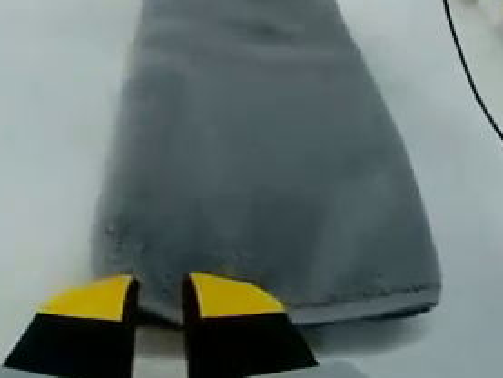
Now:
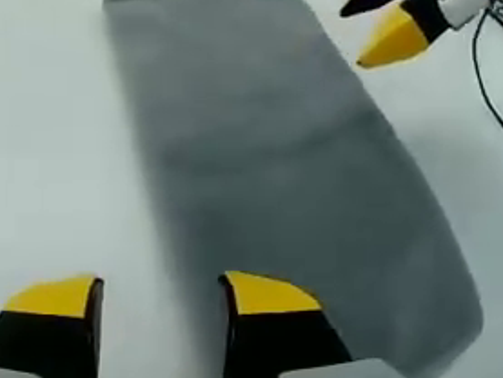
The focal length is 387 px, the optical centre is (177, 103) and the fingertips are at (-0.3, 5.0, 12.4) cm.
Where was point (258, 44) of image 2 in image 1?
[271, 2]
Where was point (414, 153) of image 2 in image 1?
[398, 121]
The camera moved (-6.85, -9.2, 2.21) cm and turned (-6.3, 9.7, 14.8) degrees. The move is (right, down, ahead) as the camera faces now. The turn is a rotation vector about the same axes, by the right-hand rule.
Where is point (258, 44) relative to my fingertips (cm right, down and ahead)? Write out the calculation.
Match in image 1: (271, 2)
Lens distortion: small
Corrected for the turn = (271, 2) rotated by (6.3, -9.7, -14.8) degrees = (172, -55)
Parallax in y = -55 − 44 = -99 px
Pixels from centre = -55 − 103 = -158 px
Depth = (focal length × move down − pixels from centre × move ahead) ÷ parallax = (387 × (-9.2) − (-158) × 2.21) ÷ (-99) = (-3560.4 − (-349.18)) ÷ (-99) = -3211.22 ÷ (-99) = 32.4 cm
Right of the camera ≈ 6.9 cm
Down from the camera ≈ -5.1 cm
From the fingertips = (right, down, depth) − fingertips = (6.9, -5.1, 32.4) − (-0.3, 5.0, 12.4) = (7.2, -10.1, 20.0) cm
Is that point where the fingertips would close? no
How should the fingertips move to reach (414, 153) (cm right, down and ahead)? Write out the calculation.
Match in image 1: (398, 121)
Lens distortion: too large to triangulate
Depth ≈ 27.4 cm
Right of the camera ≈ 19.6 cm
Down from the camera ≈ 4.1 cm
From the fingertips = (right, down, depth) − fingertips = (19.6, 4.1, 27.4) − (-0.3, 5.0, 12.4) = (19.9, -0.9, 15.0) cm
Is that point where the fingertips would close? no
